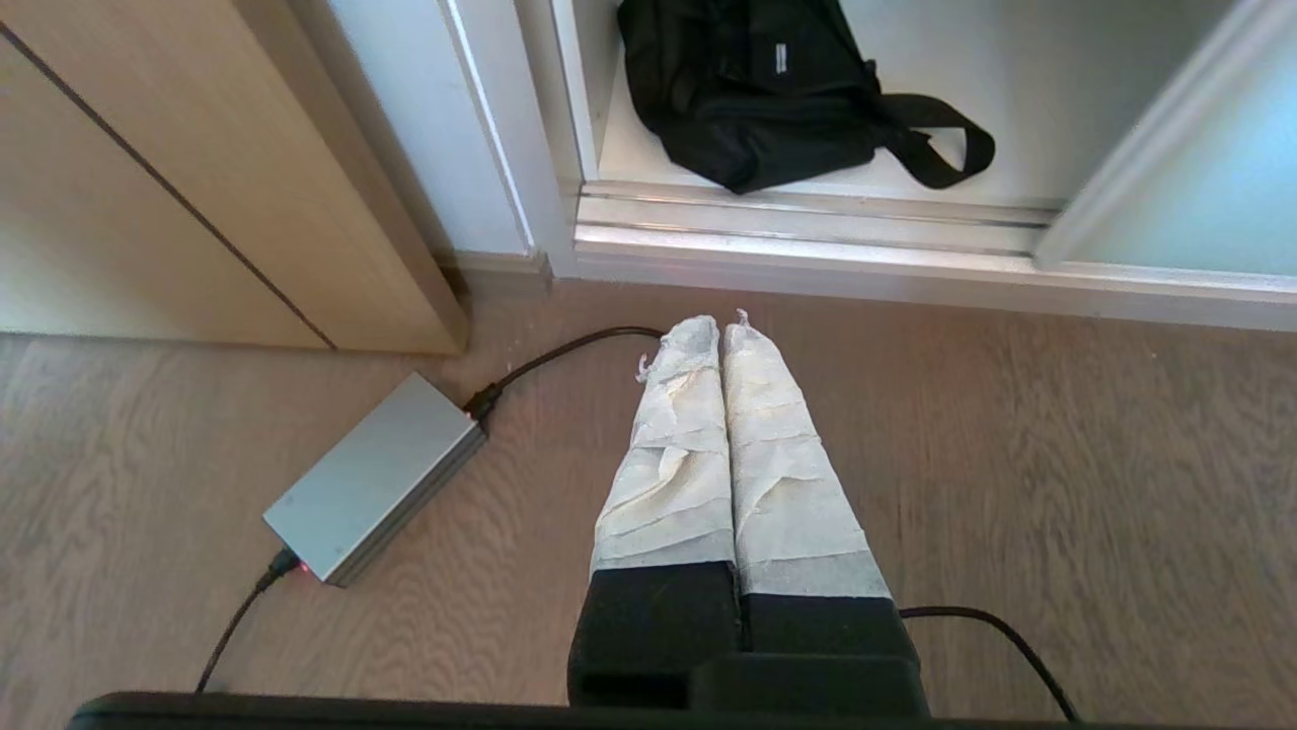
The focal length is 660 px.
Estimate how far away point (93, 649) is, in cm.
68.4
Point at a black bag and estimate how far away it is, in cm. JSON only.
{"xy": [758, 97], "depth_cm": 75.2}
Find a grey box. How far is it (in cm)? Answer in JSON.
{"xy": [335, 518], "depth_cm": 67.3}
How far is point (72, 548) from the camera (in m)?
0.73
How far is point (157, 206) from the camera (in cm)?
53.6
